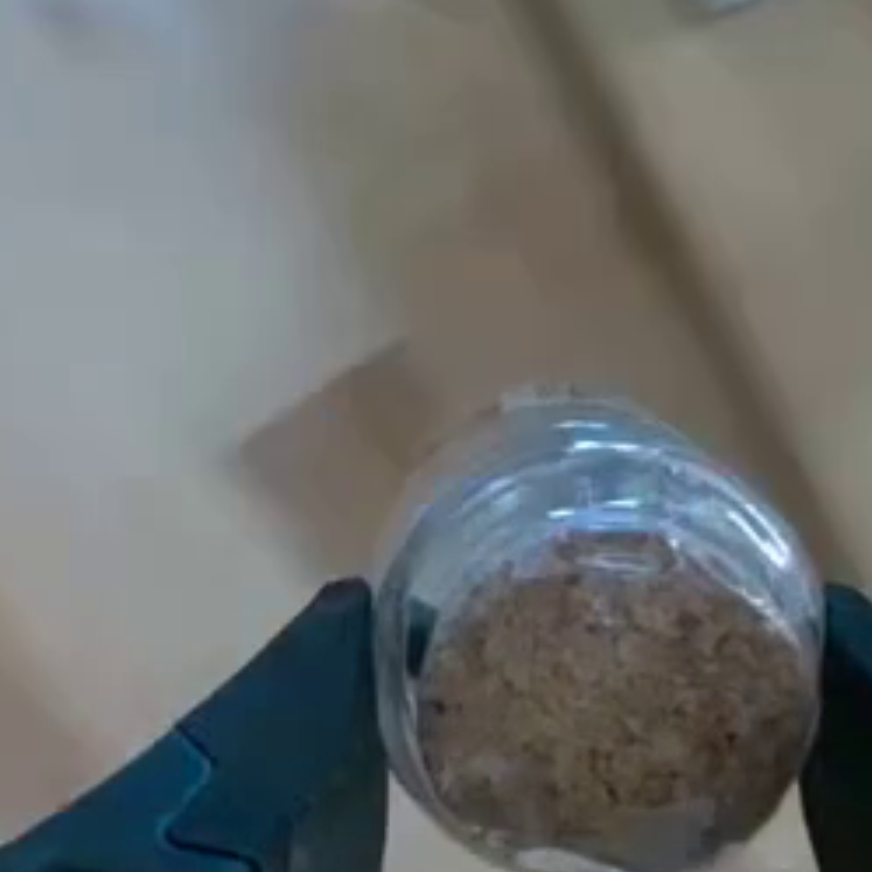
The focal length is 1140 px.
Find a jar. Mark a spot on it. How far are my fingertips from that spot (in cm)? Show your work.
Where the fingertips would meet: pixel (593, 635), depth ≈ 10.9 cm
Jar: pixel (597, 586), depth ≈ 8.3 cm
Forward = object depth − fingertip depth = 8.3 − 10.9 = -2.6 cm
Right of the fingertips ≈ -0.2 cm
Down from the fingertips ≈ -0.8 cm
Straight-line distance = √(forward² + right² + down²) = √((-2.6)² + (-0.2)² + (-0.8)²) = 2.7 cm
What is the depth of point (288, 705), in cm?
7.8
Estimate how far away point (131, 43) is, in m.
0.222
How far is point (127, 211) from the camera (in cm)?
22.5
